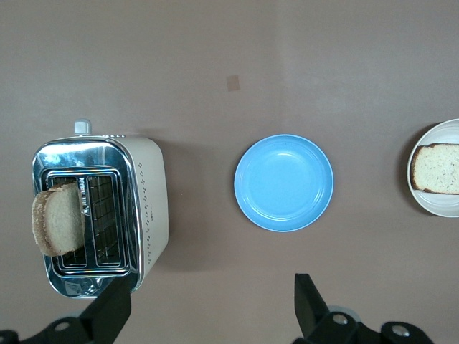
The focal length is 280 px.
Is it a mistake to try to cover the blue plate near x=284, y=183 with a cloth cut exactly to the outline of the toast?
yes

Which would more easily pass through a narrow gap, the toast or the blue plate near x=284, y=183?
the toast

